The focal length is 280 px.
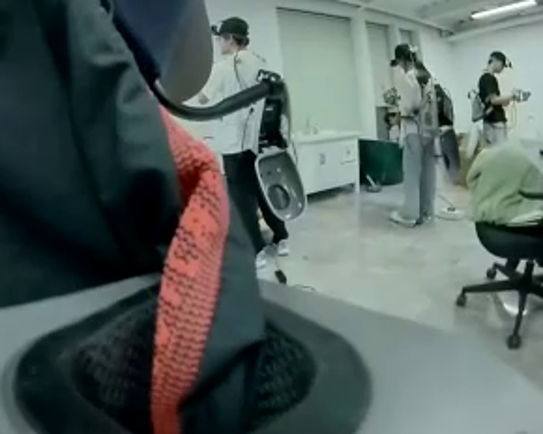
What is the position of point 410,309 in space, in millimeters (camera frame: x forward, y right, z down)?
(1608, 775, 532)

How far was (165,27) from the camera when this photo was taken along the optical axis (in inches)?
4.32

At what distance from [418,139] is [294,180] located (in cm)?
140.8

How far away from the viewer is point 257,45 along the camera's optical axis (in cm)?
299.7

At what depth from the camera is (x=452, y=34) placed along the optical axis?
430.3 centimetres

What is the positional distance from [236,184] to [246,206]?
6.71 inches

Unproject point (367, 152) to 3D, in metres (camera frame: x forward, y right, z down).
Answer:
(3.701, 1.287, -0.796)

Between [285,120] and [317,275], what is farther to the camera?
[317,275]

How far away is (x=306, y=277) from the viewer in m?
1.99

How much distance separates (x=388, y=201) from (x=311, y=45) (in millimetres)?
2264

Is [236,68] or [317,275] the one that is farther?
[317,275]

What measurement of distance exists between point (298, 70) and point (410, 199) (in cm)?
212.9

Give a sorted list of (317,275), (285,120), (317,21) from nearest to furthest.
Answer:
(285,120) < (317,275) < (317,21)

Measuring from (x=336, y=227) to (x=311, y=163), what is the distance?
849mm

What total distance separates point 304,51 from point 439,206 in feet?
8.25

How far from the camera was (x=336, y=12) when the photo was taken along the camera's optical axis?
137.51 inches

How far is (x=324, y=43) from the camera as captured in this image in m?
3.55

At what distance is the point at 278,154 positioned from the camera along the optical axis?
1.74 m

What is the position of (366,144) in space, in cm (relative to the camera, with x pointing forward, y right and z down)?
(366.3, 126.1, -88.8)

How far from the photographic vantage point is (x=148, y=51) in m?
0.11

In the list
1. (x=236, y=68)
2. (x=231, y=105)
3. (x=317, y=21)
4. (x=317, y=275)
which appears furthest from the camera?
(x=317, y=21)

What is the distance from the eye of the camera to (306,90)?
3.60 meters
